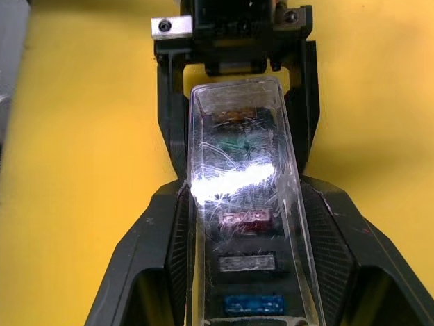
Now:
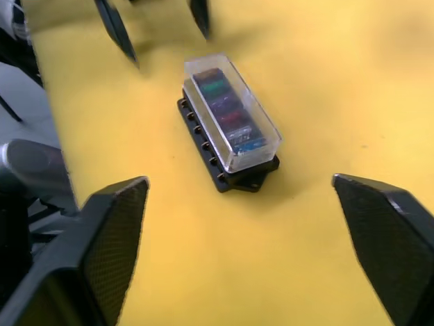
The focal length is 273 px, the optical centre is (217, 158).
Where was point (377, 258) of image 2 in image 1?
on the gripper
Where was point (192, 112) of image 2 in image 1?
moved
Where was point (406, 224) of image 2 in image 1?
on the gripper
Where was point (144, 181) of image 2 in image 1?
on the gripper
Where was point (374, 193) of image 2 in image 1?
on the gripper
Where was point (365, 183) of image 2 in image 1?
on the gripper
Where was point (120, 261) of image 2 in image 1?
on the gripper
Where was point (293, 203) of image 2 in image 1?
out of view
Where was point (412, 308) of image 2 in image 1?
on the gripper
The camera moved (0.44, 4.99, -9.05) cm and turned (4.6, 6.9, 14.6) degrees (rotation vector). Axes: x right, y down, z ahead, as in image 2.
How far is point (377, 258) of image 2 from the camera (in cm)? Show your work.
Same point in image 1: it moves with the camera, so can't triangulate
Depth ~ 7.6 cm
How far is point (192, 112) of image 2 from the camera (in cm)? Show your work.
Same point in image 1: it moved, so can't triangulate
Depth ~ 20.9 cm
